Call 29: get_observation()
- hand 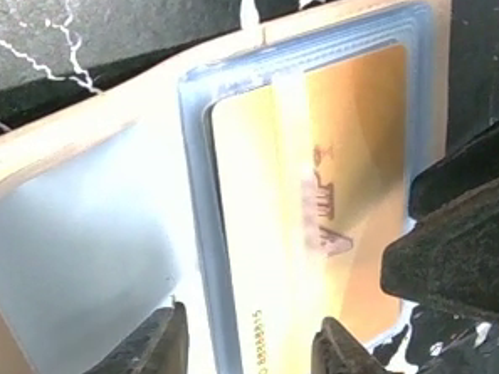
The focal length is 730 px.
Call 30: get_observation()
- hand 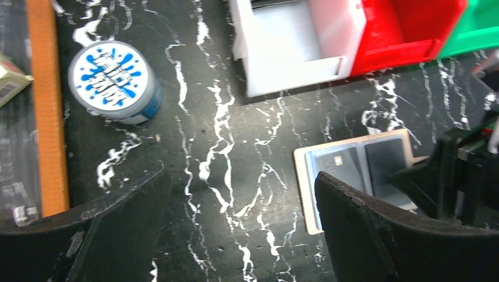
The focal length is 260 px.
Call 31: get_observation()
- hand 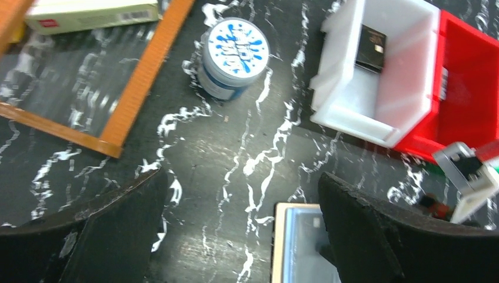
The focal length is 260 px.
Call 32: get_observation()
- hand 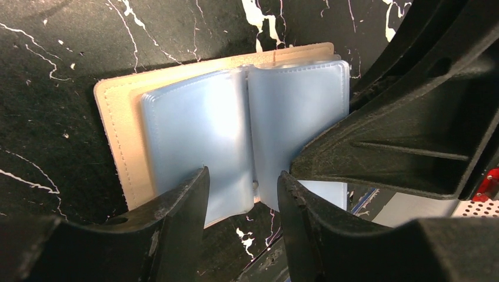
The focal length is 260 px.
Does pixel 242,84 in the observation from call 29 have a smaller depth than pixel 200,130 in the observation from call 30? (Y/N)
Y
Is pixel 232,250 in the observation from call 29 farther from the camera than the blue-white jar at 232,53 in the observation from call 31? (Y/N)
N
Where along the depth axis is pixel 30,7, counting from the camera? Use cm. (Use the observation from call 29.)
Roughly 13.2 cm
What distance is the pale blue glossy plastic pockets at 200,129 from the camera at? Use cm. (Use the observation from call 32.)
Roughly 13.6 cm
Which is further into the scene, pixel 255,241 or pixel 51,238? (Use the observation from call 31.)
Pixel 255,241
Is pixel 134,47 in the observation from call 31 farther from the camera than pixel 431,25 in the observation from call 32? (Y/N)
Y
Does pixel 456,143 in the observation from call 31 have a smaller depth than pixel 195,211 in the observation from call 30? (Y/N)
Y
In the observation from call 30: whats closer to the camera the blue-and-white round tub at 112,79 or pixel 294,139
The blue-and-white round tub at 112,79
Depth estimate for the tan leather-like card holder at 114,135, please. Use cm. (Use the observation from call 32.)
Roughly 11.6 cm
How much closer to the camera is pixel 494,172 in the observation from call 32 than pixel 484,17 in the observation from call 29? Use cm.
9.9 cm
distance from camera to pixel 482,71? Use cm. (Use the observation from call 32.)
Roughly 9.6 cm
